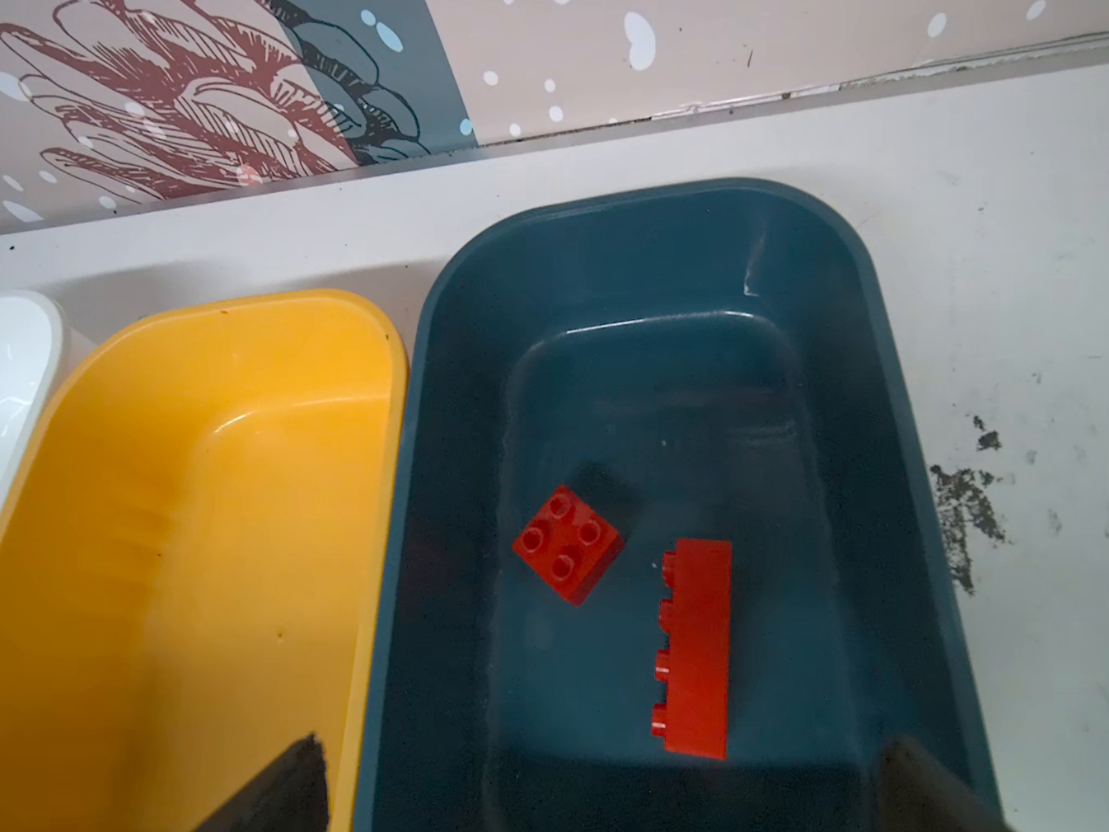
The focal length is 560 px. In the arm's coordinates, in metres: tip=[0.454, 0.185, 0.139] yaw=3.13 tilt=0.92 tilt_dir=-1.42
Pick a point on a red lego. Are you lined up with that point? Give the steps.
Red lego: pixel (568, 544)
Spot straight below the gripper: (657, 745)
Offset right in the picture ≈ -0.033 m
Offset up in the picture ≈ 0.065 m
Picture right, in the arm's axes = (cos(yaw), sin(yaw)) = (cos(3.13), sin(3.13)) = (-1.000, 0.012)
Picture up, in the arm's axes = (-sin(yaw), cos(yaw)) = (-0.012, -1.000)
Move = offset right × picture right + offset up × picture up = -0.033 × (-1.000, 0.012) + 0.065 × (-0.012, -1.000) = (0.032, -0.065) m
Target = tip + move = (0.454, 0.185) + (0.032, -0.065) = (0.486, 0.120) m
Length of the move = √(0.032² + (-0.065)²) = 0.072 m
Lined up (within 0.02 m)? 0.072 ≥ 0.02, so no
